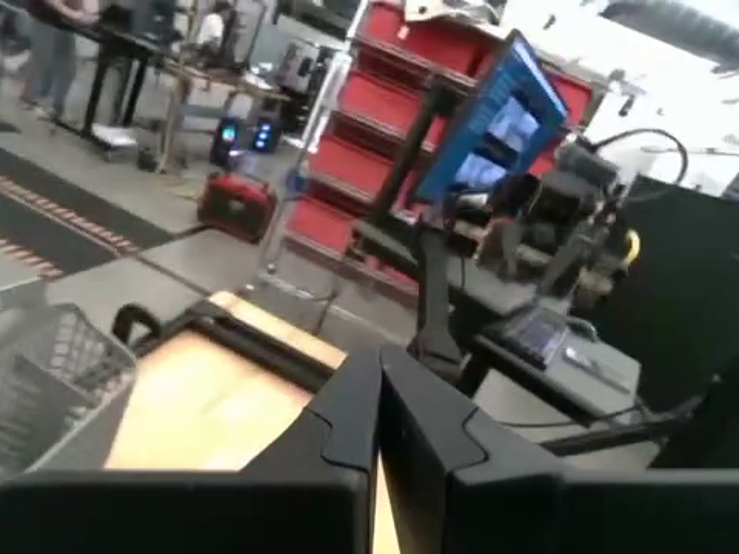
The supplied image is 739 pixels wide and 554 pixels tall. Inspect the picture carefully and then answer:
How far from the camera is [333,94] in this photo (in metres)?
2.46

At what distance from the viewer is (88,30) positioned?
3312 mm

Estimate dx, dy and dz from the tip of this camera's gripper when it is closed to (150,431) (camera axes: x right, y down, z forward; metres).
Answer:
(-0.257, 0.159, 0.448)

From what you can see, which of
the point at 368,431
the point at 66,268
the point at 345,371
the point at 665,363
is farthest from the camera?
the point at 665,363

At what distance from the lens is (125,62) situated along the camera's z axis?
11.824ft

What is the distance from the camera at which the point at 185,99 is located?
4.02 m

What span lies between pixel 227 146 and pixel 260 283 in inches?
88.07

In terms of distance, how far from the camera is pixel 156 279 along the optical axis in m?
2.41

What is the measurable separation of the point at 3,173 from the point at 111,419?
300.5 cm

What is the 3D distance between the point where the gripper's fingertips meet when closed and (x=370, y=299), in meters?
2.62

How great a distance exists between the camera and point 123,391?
40.6cm

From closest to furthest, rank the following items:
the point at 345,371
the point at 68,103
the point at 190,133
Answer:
the point at 345,371 < the point at 68,103 < the point at 190,133

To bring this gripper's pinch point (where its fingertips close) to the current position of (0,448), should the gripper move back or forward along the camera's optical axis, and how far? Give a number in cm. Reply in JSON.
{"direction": "forward", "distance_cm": 27.6}

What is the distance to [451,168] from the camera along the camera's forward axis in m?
1.32

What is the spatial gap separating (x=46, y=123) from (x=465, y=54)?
10.600ft

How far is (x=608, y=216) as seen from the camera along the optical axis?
517mm

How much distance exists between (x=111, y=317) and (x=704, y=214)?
3.00 metres

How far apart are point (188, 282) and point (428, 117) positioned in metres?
1.61

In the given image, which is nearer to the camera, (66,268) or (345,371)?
(345,371)

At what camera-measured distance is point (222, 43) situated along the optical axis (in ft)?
13.40

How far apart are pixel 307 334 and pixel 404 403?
0.86 metres

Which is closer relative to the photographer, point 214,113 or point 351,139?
point 351,139

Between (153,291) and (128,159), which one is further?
(128,159)

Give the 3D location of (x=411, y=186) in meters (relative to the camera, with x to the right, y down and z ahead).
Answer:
(0.109, -0.236, 1.323)

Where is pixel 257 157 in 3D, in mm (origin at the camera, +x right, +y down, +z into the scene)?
(-1037, -1102, 4567)

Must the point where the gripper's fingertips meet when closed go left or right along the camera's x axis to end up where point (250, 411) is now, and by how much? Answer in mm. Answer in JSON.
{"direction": "left", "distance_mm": 166}

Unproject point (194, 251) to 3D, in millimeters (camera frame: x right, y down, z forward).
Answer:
(-1016, -147, 2835)
